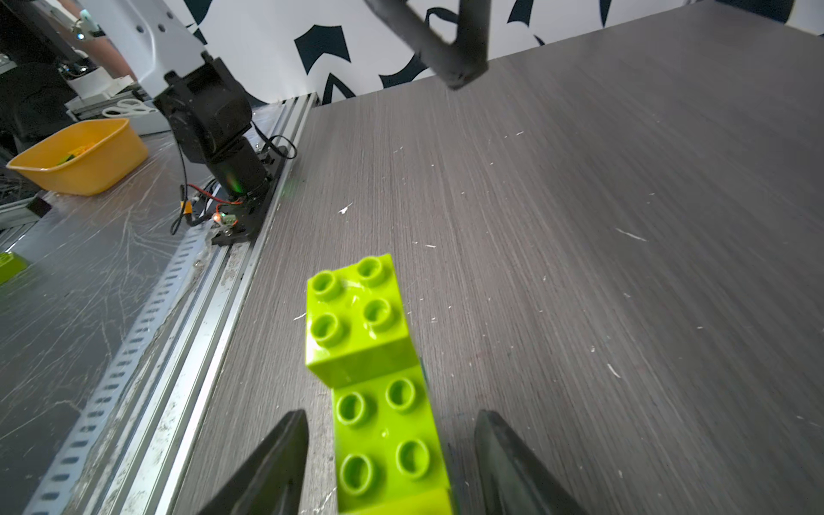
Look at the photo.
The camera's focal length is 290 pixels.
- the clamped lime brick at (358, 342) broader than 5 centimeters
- No
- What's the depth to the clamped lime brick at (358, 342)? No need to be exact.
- Approximately 9 centimeters
